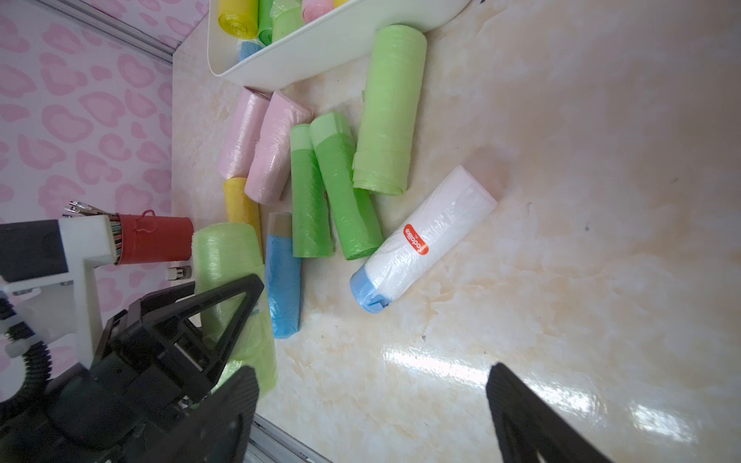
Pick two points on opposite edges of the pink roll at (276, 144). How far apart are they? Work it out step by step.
Physical size ≈ 13.0 cm
Opposite edges: (255, 200), (294, 101)
Size in pixels = sqrt((294 - 255)^2 + (200 - 101)^2) = 106 px
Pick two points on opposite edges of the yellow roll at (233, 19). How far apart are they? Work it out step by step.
Physical size ≈ 4.9 cm
Opposite edges: (218, 19), (257, 19)
Size in pixels = 257 - 218 = 39 px
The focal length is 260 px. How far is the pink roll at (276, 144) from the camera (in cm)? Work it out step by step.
Depth = focal length * physical size / size in pixels = 260 * 13.0 / 106 = 31.9 cm
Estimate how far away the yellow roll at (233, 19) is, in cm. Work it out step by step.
Depth = focal length * physical size / size in pixels = 260 * 4.9 / 39 = 32.7 cm
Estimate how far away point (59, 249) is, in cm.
14.2
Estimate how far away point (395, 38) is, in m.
0.226
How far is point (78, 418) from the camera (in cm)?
14.9
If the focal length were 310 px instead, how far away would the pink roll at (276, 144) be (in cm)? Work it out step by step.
Depth = focal length * physical size / size in pixels = 310 * 13.0 / 106 = 38.0 cm
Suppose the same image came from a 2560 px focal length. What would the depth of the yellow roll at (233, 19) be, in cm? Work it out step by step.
Depth = focal length * physical size / size in pixels = 2560 * 4.9 / 39 = 321.6 cm
